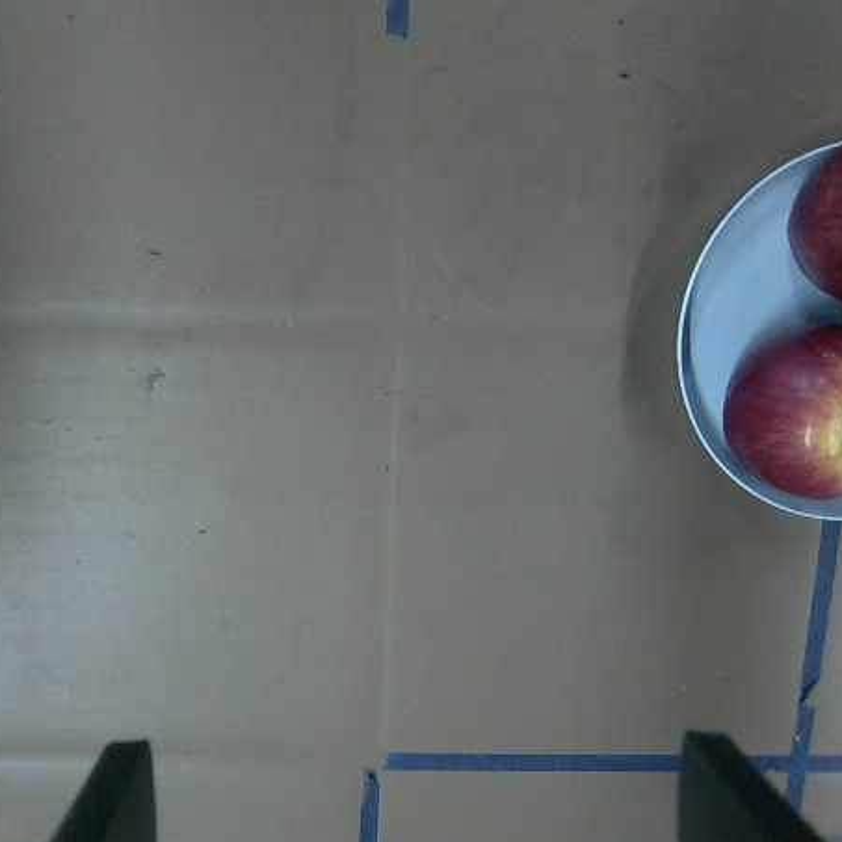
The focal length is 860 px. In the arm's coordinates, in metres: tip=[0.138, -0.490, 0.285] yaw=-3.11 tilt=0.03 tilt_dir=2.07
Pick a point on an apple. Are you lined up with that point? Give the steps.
Apple: at (824, 400)
Going straight down, the gripper lands at: (364, 491)
Offset right in the image ≈ 0.195 m
Offset up in the image ≈ 0.050 m
Image right, in the arm's axes = (cos(yaw), sin(yaw)) = (cos(-3.11), sin(-3.11)) = (-1.000, -0.032)
Image up, in the arm's axes = (-sin(yaw), cos(yaw)) = (0.032, -1.000)
Move = offset right * image right + offset up * image up = 0.195 * (-1.000, -0.032) + 0.050 * (0.032, -1.000) = (-0.193, -0.056) m
Goal = tip + move = (0.138, -0.490) + (-0.193, -0.056) = (-0.055, -0.546) m
Length of the move = sqrt((-0.193)^2 + (-0.056)^2) = 0.201 m
Lined up (within 0.02 m)? 0.201 >= 0.02, so no
